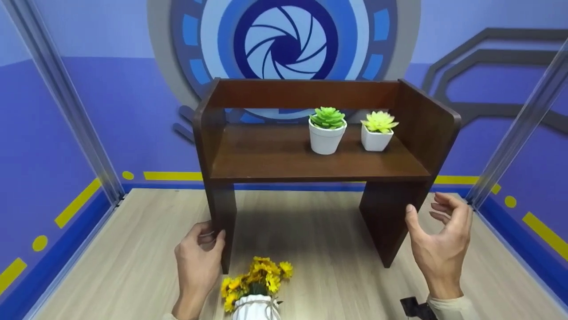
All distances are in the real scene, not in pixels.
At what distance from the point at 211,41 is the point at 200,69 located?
0.07m

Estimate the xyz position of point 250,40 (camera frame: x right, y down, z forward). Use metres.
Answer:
(-0.070, -0.265, 0.540)

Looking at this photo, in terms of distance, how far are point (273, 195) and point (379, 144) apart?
418 millimetres

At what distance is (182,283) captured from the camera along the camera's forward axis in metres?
0.38

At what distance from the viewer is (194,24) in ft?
1.70

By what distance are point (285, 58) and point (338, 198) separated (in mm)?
461

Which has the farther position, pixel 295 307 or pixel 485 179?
pixel 485 179

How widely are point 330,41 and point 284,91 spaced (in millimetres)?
159

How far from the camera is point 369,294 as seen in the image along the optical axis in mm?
524

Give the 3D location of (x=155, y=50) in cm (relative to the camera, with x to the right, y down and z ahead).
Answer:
(-29.2, -24.6, 54.8)

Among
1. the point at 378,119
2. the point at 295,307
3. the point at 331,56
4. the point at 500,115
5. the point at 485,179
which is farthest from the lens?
the point at 485,179

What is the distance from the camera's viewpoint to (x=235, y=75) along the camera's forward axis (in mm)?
586

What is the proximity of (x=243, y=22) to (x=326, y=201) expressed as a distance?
55.3 centimetres

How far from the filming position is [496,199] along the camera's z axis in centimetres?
74.4

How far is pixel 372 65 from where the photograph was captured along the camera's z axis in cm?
57.8

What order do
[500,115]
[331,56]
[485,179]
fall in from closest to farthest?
[331,56] → [500,115] → [485,179]

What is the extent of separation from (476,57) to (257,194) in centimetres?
69.4

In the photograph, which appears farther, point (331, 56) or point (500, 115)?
point (500, 115)

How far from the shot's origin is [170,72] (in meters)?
0.58

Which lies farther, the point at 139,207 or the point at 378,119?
the point at 139,207

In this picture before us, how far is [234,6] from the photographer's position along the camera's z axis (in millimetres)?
497

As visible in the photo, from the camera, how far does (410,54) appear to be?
1.848 feet

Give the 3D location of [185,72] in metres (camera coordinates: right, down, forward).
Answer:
(-0.235, -0.206, 0.580)
